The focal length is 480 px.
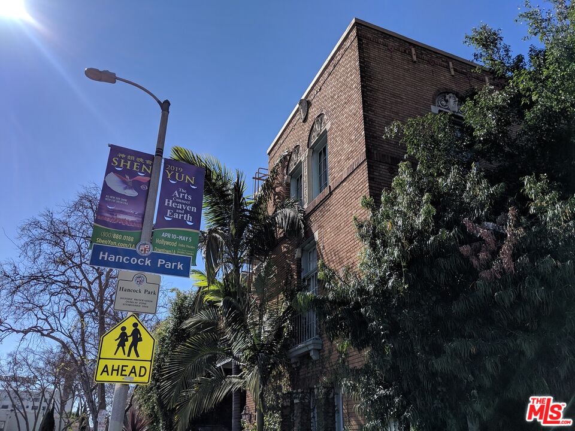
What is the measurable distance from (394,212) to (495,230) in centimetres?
153

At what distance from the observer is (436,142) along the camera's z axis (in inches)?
397

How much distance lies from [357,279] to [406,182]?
183 cm

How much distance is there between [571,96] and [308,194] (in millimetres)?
7802

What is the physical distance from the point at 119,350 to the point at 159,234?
2165 mm

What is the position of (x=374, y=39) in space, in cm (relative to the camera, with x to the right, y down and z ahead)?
(244, -493, 1351)

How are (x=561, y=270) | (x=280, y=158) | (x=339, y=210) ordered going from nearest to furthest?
1. (x=561, y=270)
2. (x=339, y=210)
3. (x=280, y=158)

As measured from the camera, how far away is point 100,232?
25.3ft

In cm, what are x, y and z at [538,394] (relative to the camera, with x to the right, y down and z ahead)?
(317, 225, 609)

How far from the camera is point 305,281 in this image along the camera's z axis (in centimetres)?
1367

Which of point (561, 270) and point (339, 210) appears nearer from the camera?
point (561, 270)

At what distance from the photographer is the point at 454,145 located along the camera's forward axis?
10.1 m

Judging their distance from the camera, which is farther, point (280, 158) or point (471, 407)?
point (280, 158)

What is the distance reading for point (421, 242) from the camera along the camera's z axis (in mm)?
7184

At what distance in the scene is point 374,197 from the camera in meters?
11.0

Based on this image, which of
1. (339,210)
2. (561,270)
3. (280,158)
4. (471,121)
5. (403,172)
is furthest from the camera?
(280,158)

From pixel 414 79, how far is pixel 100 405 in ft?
49.8

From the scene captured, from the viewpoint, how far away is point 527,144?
986cm

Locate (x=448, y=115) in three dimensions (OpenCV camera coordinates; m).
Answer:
(3.38, -2.10, 10.10)

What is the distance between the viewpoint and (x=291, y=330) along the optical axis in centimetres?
1285

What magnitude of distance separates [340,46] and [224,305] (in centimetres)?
818

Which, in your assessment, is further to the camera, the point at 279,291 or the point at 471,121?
the point at 279,291

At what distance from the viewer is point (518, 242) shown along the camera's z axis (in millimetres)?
6574
